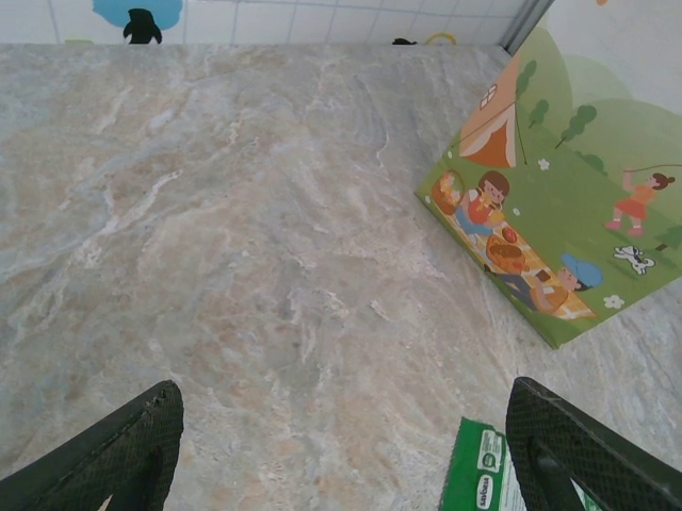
1. Range to the spot at pixel 161,170? (in mm)
371
2. Is the spot at pixel 144,308 in front of the spot at pixel 607,478, as seen from the camera?
No
3. Estimate the distance from the camera to the spot at pixel 156,415. (in mm)
83
4. Say how far the spot at pixel 156,415 is from the spot at pixel 607,478. (in mm)
79
5. Guess how far the spot at pixel 492,185 is from the lens. (in mm)
359
6. Guess how far the spot at pixel 491,192 is from the lens. (in mm)
362
